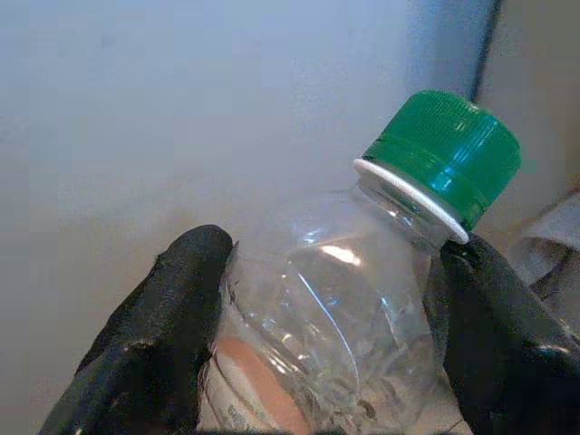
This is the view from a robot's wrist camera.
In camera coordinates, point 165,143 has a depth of 29.2 cm.
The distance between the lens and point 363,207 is 8.1 cm.
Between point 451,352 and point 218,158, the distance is 28.2 cm.
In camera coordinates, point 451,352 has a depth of 7.9 cm.
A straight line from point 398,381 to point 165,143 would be 26.3 cm long.
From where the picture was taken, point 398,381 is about 7.9 cm away.
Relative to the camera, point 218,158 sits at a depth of 32.9 cm.
